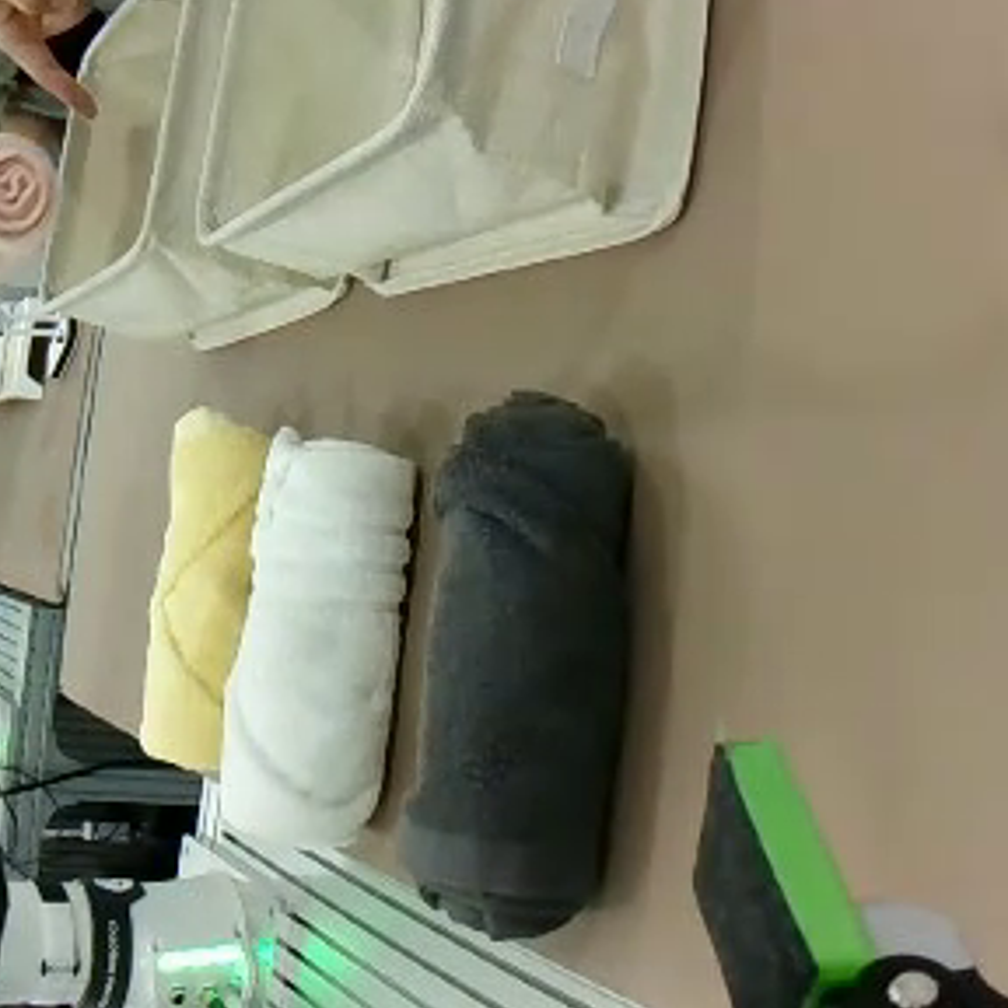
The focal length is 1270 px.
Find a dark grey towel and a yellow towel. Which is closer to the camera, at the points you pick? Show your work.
Dark grey towel: pixel (505, 813), depth: about 46.1 cm
Yellow towel: pixel (218, 460), depth: about 78.5 cm
Depths: 46.1 < 78.5
Answer: dark grey towel
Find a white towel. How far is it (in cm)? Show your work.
Position in the image: (320, 645)
Edge pixels: (291, 846), (342, 443)
Apparent span = sqrt((342 - 291)^2 + (846 - 443)^2) = 406 px
True span: about 20.7 cm
Depth = focal length * true span / apparent span = 1270 * 20.7 / 406 = 64.8 cm
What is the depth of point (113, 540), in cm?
115.2
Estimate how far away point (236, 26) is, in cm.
70.1
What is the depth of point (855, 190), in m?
0.43
